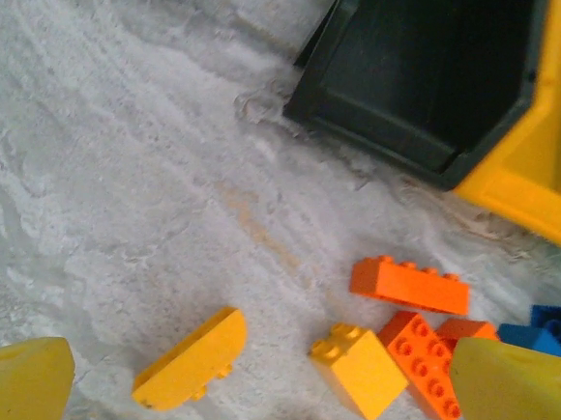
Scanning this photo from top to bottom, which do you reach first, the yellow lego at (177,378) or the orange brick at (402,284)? The orange brick
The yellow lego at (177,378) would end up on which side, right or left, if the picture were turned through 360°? Left
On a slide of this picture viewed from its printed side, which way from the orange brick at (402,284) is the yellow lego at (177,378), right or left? Left
